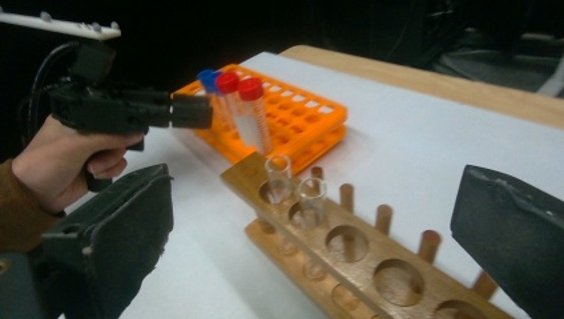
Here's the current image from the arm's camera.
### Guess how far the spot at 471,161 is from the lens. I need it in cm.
Approx. 29 centimeters

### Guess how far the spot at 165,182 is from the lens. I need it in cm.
Approx. 8 centimeters

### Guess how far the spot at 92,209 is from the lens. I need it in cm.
Approx. 6 centimeters

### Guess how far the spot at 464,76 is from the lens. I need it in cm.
Approx. 150 centimeters

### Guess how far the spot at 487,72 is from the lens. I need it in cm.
Approx. 149 centimeters

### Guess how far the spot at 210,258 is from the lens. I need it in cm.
Approx. 26 centimeters

